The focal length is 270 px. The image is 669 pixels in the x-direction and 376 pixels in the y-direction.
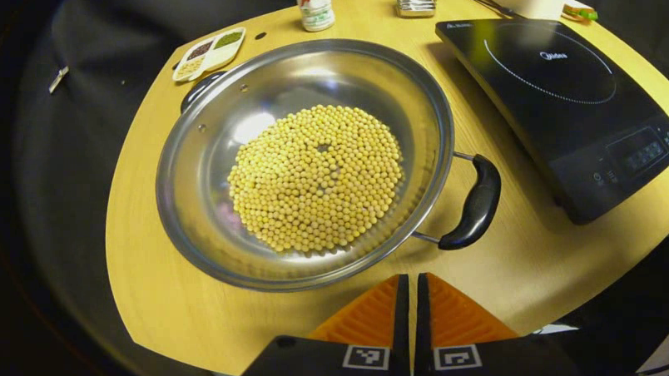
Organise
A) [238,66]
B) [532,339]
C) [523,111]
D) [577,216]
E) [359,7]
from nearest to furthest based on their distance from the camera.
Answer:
[532,339]
[577,216]
[523,111]
[238,66]
[359,7]

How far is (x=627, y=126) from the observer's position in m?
0.147

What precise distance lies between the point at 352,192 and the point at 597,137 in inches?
10.04

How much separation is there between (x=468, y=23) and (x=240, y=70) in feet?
1.059

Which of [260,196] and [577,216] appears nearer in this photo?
[577,216]

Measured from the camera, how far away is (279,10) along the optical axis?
55.4cm

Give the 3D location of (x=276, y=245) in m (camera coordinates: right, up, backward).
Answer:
(-0.053, -0.058, -0.227)

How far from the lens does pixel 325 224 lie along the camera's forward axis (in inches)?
8.97

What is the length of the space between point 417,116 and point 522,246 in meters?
0.168

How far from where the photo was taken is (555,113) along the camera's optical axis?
0.611 feet

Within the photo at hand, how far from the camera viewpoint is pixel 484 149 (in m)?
0.245

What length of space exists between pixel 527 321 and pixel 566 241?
9.5 cm

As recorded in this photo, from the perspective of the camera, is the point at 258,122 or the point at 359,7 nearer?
the point at 258,122

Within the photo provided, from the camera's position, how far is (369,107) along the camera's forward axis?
0.269 meters

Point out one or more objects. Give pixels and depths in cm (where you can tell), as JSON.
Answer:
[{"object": "black induction cooktop", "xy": [552, 100], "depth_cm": 19.3}, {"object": "divided dish", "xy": [207, 53], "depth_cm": 45.5}, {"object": "table", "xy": [151, 299]}, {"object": "steel pot", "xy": [197, 135], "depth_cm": 26.8}]

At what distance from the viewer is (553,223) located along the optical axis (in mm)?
187

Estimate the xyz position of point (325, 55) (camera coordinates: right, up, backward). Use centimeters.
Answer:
(-1.8, 16.4, -26.3)

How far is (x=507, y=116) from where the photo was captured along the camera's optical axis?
0.210 metres
